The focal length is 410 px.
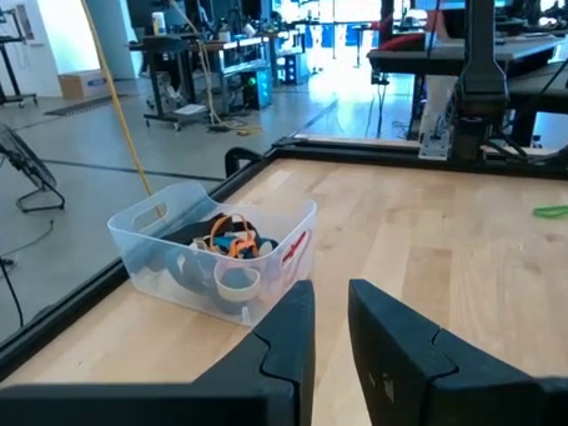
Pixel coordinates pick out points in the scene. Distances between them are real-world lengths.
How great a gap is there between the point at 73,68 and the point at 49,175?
3575 mm

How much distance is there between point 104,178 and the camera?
322.9cm

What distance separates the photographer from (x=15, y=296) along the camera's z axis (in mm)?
1718

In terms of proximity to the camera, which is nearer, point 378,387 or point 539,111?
point 378,387

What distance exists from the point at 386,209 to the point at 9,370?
483 mm

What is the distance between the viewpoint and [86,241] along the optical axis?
2292mm

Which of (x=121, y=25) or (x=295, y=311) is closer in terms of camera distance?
(x=295, y=311)

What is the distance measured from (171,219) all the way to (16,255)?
217.0 centimetres

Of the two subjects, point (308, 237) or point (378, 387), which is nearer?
point (378, 387)

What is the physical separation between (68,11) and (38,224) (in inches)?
164.68

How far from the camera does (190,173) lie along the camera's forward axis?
323.6cm

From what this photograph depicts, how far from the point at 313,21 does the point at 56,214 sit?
11.404 ft

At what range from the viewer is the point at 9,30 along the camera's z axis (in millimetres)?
5189

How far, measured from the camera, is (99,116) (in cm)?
517.5

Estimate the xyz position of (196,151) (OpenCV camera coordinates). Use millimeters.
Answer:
(-792, -554, 3696)

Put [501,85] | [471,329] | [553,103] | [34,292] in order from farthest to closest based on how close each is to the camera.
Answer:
[34,292]
[553,103]
[501,85]
[471,329]

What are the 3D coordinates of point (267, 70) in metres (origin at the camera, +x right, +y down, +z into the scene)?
(-0.196, -1.729, 4.945)

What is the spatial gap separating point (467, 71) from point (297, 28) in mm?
4621

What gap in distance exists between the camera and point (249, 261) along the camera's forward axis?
0.340 metres

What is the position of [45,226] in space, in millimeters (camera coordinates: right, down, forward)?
(-1474, 85, 2505)

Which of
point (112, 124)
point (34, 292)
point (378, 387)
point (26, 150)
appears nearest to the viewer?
point (378, 387)

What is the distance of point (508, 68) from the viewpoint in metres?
1.185

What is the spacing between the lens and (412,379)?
0.204 ft
